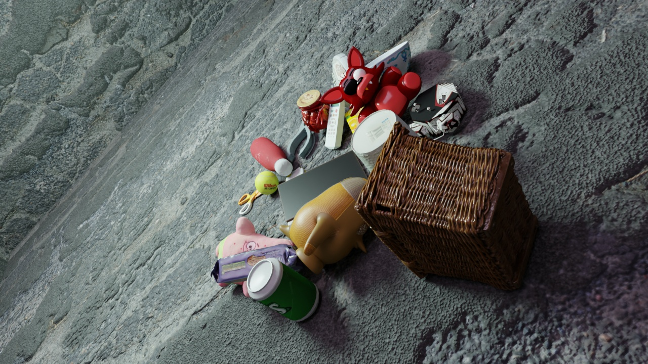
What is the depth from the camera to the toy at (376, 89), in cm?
107.5
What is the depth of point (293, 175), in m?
1.16
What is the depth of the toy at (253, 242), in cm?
111.6
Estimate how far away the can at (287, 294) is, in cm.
93.0
